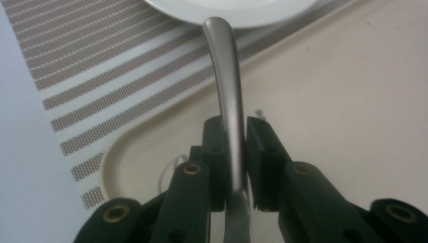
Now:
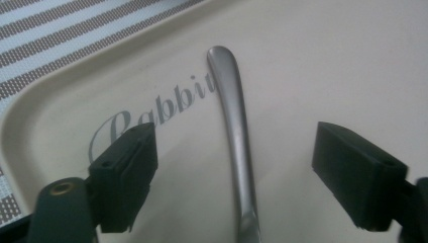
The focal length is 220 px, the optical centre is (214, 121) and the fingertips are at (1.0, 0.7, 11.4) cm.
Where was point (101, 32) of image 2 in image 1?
[158, 86]
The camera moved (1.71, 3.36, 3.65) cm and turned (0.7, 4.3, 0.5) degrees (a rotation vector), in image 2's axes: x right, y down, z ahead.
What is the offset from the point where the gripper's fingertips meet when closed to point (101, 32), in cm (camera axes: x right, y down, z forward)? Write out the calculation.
Same point in image 1: (158, 86)
Lens distortion: small
With the camera's turn undone = (158, 86) rotated by (-0.7, -4.3, -0.5) degrees = (140, 89)
Parallax in y = 89 − 32 = 57 px
Pixels from centre = 89 − 121 = -32 px
Depth = (focal length × move down − pixels from centre × move ahead) / parallax = (220 × 3.36 − (-32) × 3.65) / 57 = (739.2 − (-116.8)) / 57 = 856 / 57 = 15.0 cm
Right of the camera = (x − centre x) × depth / focal length = (101 − 214) × 15.0 / 220 = -7.7 cm
Down from the camera = (y − centre y) × depth / focal length = (32 − 121) × 15.0 / 220 = -6.1 cm
From the fingertips = (right, down, depth) − fingertips = (-7.7, -6.1, 15.0) − (1.0, 0.7, 11.4) = (-8.7, -6.8, 3.6) cm
Would the fingertips close on that exact spot? no
